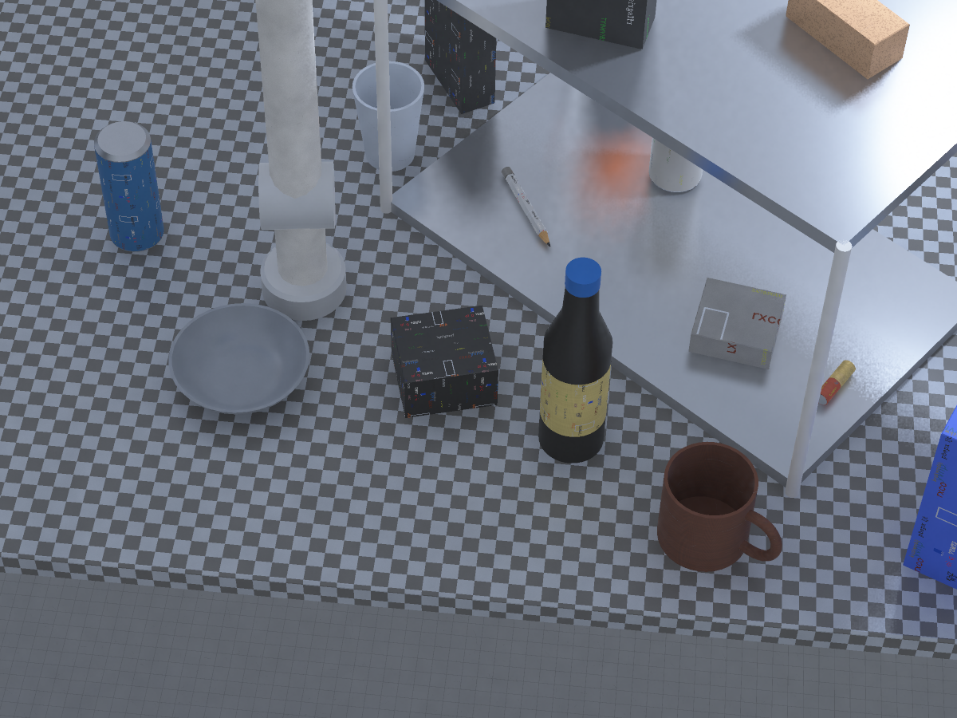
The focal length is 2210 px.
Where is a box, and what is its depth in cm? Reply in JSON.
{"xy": [737, 323], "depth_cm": 205.6}
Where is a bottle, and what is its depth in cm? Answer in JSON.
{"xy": [576, 369], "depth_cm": 189.9}
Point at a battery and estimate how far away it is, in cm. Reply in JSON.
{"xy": [836, 381], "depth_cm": 203.1}
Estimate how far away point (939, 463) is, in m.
1.816
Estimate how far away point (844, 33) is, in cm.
183.9
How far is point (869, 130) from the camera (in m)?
1.809
